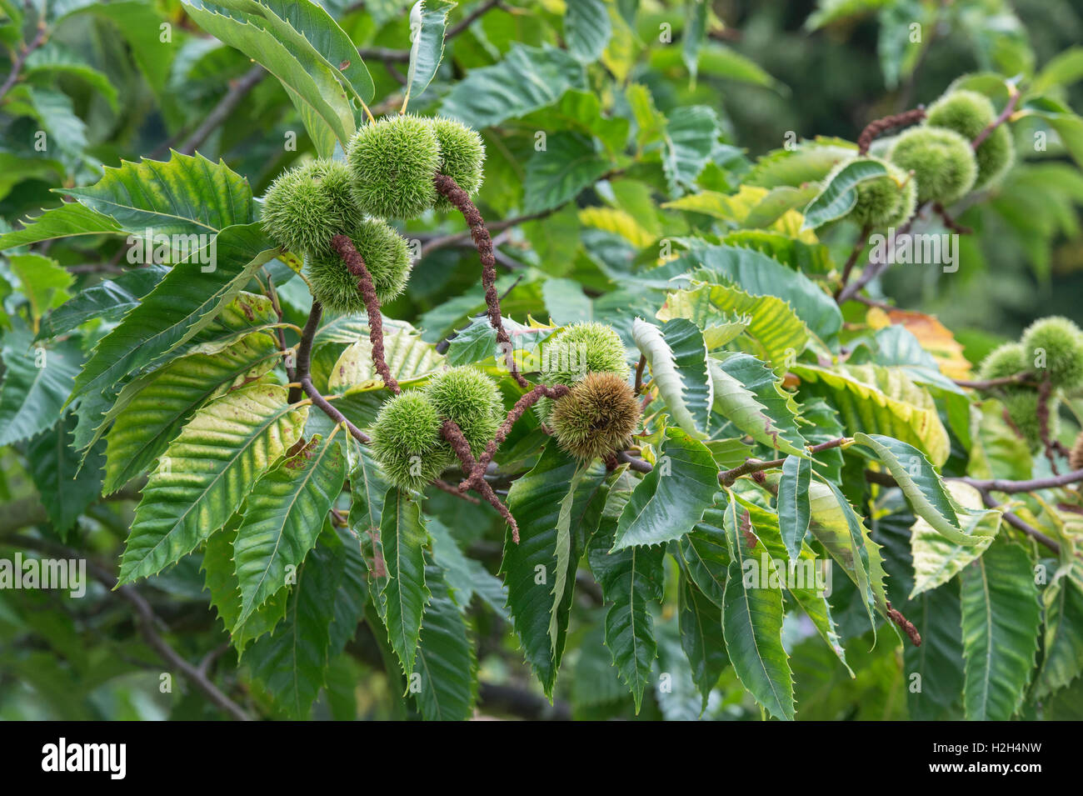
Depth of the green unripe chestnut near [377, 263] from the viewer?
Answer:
~67.0 centimetres.
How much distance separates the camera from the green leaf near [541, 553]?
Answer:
~68.6 centimetres.
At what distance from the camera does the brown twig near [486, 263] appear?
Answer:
~62.2 centimetres.
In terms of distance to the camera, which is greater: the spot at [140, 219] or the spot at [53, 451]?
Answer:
The spot at [53, 451].
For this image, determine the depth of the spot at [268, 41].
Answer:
~64.3 centimetres.
